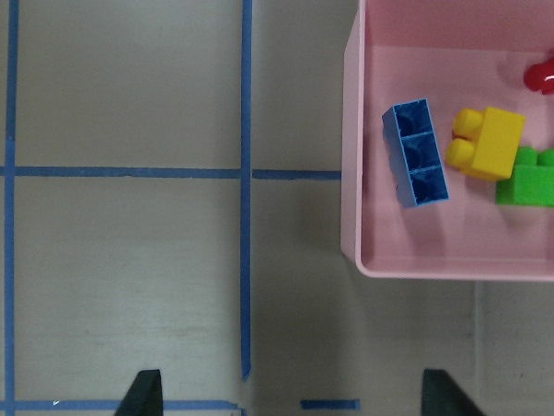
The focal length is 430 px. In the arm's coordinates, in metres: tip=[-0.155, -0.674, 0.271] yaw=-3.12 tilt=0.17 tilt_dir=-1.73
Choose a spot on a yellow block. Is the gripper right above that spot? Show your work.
Yellow block: pixel (483, 147)
Spot straight below the gripper: (269, 292)
Error right in the image ≈ 0.206 m
Error up in the image ≈ 0.136 m
Image right, in the arm's axes = (cos(yaw), sin(yaw)) = (cos(-3.12), sin(-3.12)) = (-1.000, -0.022)
Image up, in the arm's axes = (-sin(yaw), cos(yaw)) = (0.022, -1.000)
Move = error right × image right + error up × image up = 0.206 × (-1.000, -0.022) + 0.136 × (0.022, -1.000) = (-0.203, -0.141) m
Goal = tip + move = (-0.155, -0.674) + (-0.203, -0.141) = (-0.358, -0.815) m
Distance to move = √((-0.203)² + (-0.141)²) = 0.247 m
Lined up (within 0.02 m)? 0.247 ≥ 0.02, so no
